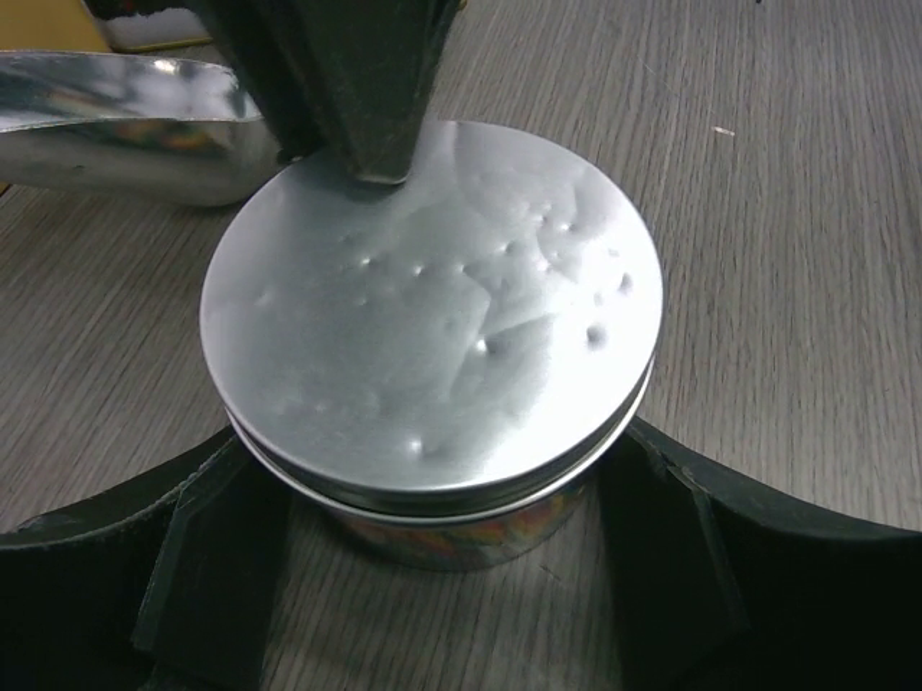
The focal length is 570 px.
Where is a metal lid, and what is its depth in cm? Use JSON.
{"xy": [427, 344], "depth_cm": 9.2}
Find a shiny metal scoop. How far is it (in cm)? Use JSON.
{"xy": [159, 128], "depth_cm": 15.2}
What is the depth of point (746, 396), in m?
0.16
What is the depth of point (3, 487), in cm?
15.1
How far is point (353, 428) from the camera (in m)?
0.09
